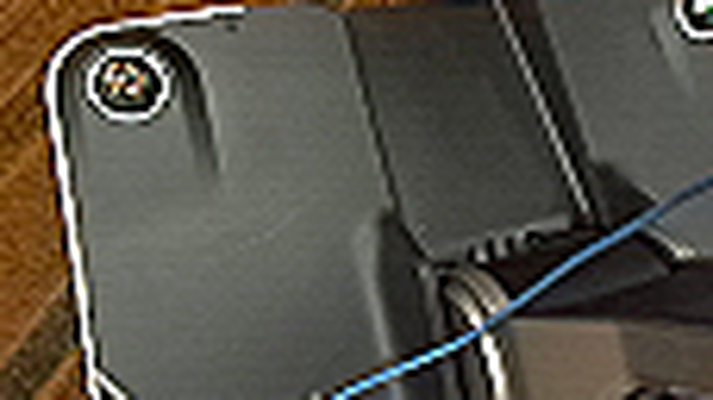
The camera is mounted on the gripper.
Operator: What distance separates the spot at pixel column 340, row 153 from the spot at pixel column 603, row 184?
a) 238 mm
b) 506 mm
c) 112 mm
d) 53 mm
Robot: a) 238 mm
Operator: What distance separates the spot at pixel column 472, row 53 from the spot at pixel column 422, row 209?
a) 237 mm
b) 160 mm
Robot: b) 160 mm
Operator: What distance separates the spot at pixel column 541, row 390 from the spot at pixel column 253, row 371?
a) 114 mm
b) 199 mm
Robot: b) 199 mm
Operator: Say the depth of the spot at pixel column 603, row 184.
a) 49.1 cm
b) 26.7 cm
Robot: a) 49.1 cm
